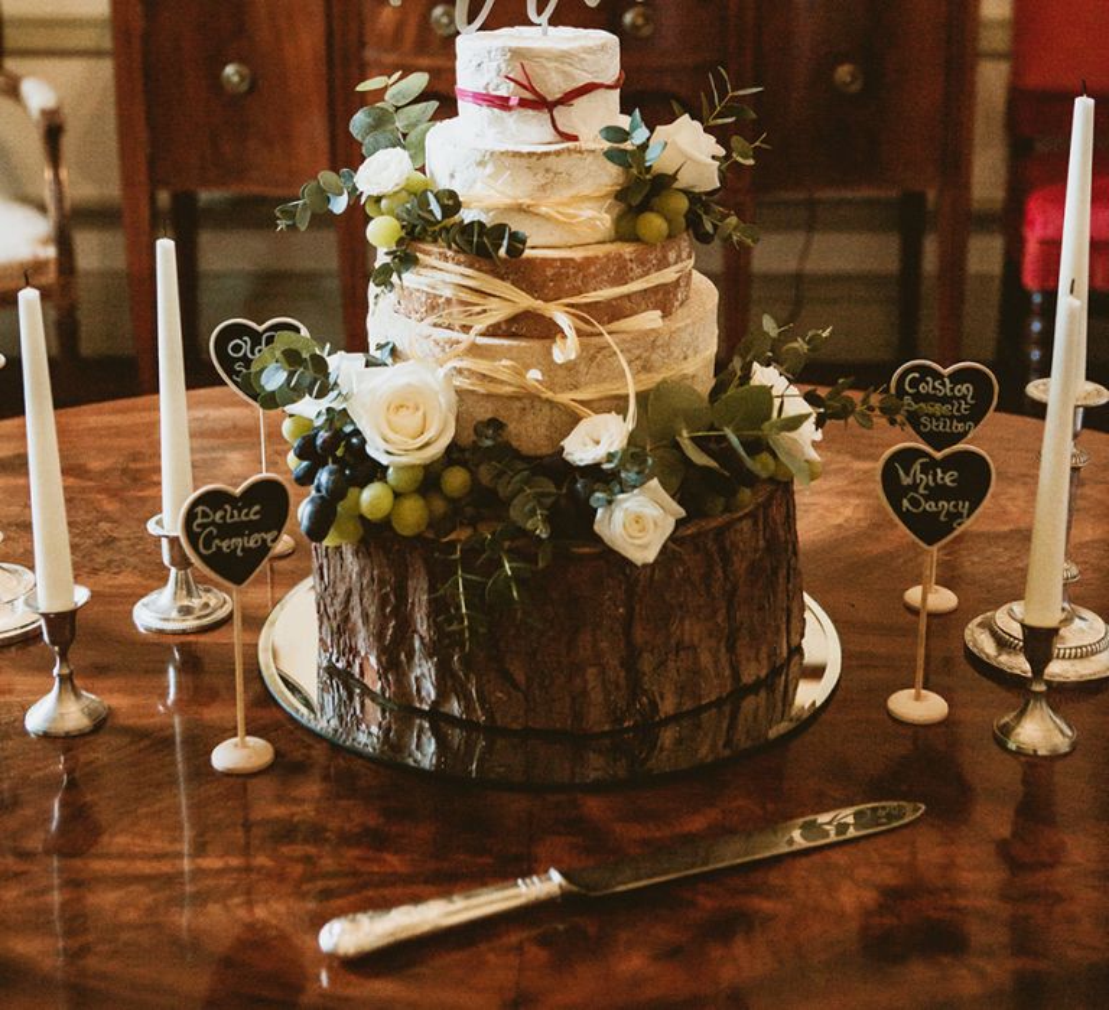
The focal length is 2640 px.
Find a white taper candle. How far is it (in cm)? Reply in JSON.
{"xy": [1053, 476], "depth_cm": 147.5}
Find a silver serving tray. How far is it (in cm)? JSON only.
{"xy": [519, 751], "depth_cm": 149.0}
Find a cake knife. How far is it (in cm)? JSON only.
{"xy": [610, 875], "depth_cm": 136.2}
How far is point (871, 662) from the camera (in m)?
1.603
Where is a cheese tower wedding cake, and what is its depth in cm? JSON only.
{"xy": [548, 420], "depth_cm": 152.5}
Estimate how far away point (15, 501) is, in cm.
183.9
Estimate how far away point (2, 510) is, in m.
1.826
